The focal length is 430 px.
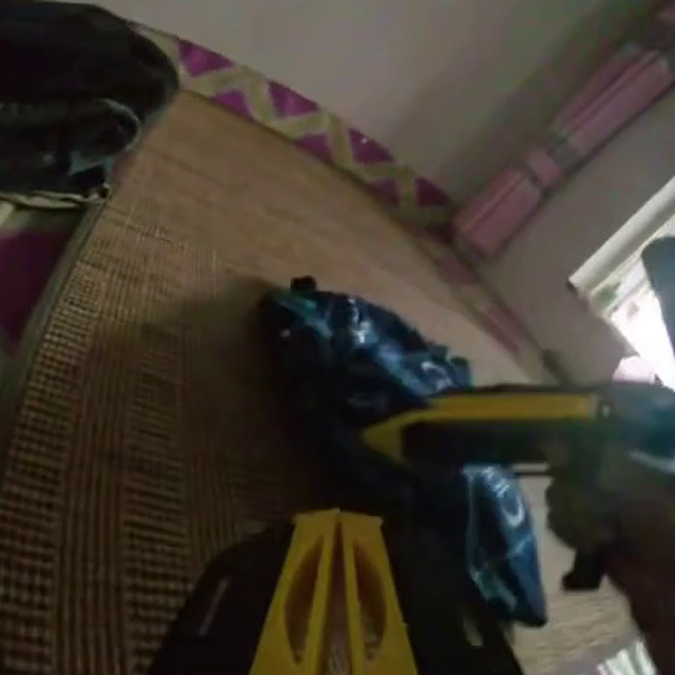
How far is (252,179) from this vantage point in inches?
45.43

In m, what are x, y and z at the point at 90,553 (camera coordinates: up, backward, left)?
(-0.115, -0.211, 0.150)

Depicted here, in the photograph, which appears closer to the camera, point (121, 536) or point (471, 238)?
point (121, 536)

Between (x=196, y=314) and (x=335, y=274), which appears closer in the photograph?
(x=196, y=314)

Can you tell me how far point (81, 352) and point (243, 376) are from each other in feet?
0.544

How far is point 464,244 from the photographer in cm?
274.4

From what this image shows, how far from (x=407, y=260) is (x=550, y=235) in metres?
1.427

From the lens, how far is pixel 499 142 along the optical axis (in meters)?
2.738

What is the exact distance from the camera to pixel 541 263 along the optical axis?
2444 mm

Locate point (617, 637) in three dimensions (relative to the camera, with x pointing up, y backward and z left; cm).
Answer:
(-42.8, -48.1, -45.6)

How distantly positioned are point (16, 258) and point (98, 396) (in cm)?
22.9

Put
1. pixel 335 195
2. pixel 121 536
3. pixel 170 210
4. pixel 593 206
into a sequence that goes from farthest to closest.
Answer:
pixel 593 206
pixel 335 195
pixel 170 210
pixel 121 536

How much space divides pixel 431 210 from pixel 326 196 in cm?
148.6

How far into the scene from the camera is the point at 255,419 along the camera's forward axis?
40.8 cm

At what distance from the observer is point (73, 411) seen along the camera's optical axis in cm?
28.9

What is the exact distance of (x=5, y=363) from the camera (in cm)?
30.3

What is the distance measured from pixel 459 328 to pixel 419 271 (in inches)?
13.91

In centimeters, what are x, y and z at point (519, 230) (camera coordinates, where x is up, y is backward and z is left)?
(71.7, -262.7, -108.9)

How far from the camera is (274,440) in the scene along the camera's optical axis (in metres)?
0.398

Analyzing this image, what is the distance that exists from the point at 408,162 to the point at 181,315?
99.02 inches

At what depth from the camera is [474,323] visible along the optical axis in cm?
142.1

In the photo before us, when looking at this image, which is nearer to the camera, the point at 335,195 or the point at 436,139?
the point at 335,195

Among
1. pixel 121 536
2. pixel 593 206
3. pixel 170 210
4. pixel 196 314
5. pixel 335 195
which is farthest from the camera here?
pixel 593 206
